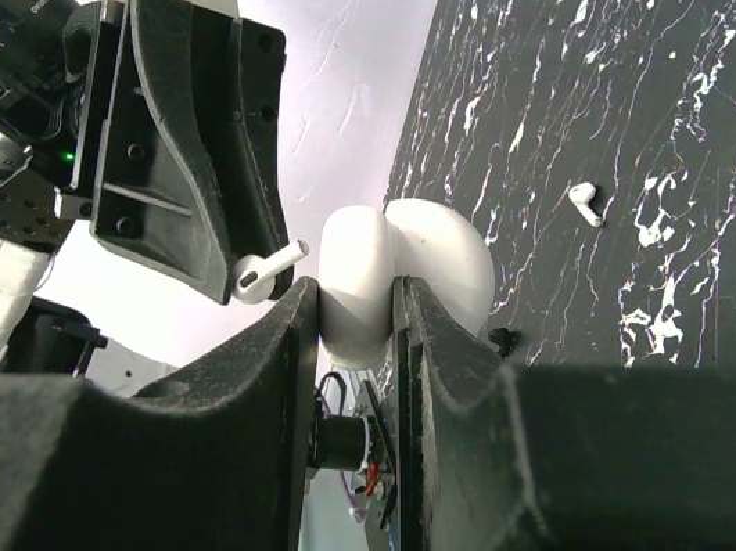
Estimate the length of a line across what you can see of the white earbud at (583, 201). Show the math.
True size ≈ 2.5 cm
Edges: (580, 183), (588, 221)
Size in pixels = √((588 − 580)² + (221 − 183)²) = 39 px
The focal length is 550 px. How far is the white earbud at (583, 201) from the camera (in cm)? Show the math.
Distance from the camera = focal length × true size / size in pixels = 550 × 2.5 / 39 = 35.3 cm
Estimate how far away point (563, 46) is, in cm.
42.2
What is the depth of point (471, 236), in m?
0.156
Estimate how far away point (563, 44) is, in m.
0.423
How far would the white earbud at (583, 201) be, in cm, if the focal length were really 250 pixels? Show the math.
Distance from the camera = focal length × true size / size in pixels = 250 × 2.5 / 39 = 16.0 cm
